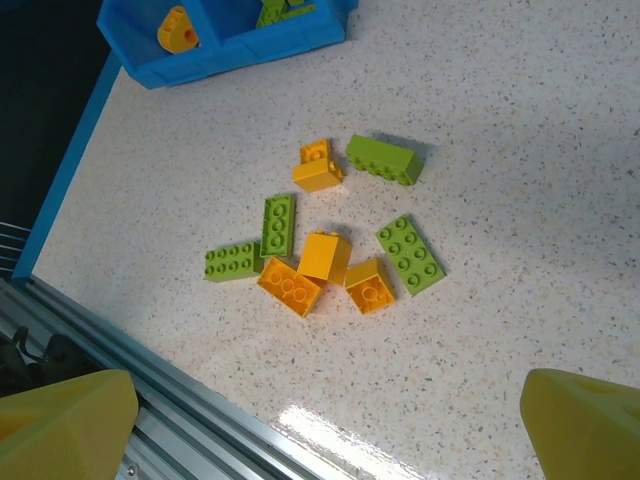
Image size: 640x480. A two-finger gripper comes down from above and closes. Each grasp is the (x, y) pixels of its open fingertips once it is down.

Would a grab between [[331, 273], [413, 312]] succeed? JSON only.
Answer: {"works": false, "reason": "blocked"}

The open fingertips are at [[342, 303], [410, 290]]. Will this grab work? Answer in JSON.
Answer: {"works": true}

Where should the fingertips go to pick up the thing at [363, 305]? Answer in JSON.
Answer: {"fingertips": [[344, 298], [400, 273]]}

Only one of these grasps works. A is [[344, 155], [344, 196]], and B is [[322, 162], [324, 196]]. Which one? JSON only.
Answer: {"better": "B", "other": "blocked"}

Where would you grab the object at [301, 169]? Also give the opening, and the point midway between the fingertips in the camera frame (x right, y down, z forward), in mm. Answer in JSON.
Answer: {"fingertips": [[333, 153], [342, 197]], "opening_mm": 50, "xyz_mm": [16, -68, 384]}

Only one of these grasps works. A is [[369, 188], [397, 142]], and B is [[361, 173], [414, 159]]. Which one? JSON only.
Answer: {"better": "A", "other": "too_narrow"}

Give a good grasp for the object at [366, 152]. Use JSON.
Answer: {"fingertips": [[374, 188], [396, 144]]}

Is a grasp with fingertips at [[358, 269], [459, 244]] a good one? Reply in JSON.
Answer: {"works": false, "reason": "slips"}

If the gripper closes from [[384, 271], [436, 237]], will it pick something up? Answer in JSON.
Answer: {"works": false, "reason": "blocked"}

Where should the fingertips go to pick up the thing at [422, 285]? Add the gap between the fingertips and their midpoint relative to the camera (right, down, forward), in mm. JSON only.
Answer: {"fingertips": [[379, 224], [443, 290]], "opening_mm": 82, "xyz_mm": [75, 10, 334]}

